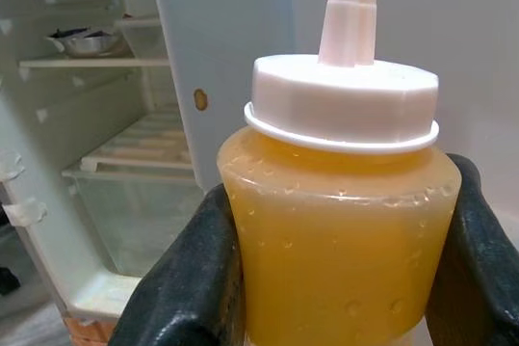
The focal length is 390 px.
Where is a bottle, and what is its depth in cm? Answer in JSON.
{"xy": [341, 188], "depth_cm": 5.9}
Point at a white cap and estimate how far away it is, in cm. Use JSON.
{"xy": [339, 99], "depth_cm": 5.8}
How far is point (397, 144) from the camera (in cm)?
6.1
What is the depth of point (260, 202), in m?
0.062
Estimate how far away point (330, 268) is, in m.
0.063
